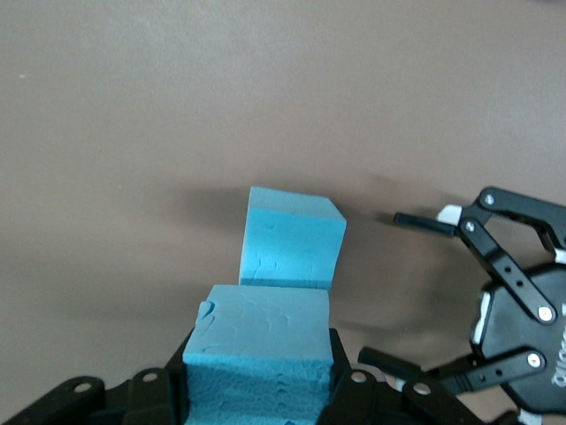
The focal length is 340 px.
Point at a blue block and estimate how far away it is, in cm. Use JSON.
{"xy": [294, 235], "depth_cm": 18.8}
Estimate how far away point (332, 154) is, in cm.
24.9
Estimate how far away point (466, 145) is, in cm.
25.6
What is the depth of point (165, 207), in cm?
25.0
